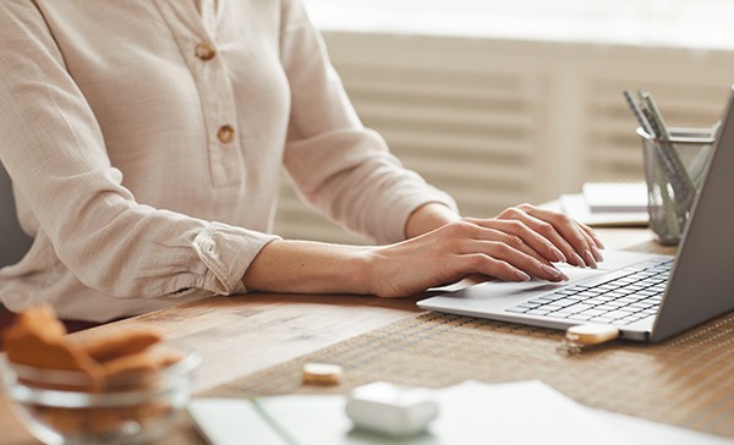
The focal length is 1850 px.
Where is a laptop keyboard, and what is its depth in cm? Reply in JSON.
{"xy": [607, 296], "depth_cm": 175.6}
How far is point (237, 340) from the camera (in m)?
1.618
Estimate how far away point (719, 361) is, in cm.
157.3
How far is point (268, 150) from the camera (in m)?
2.242
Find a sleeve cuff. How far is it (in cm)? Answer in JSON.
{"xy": [228, 254], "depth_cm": 182.1}
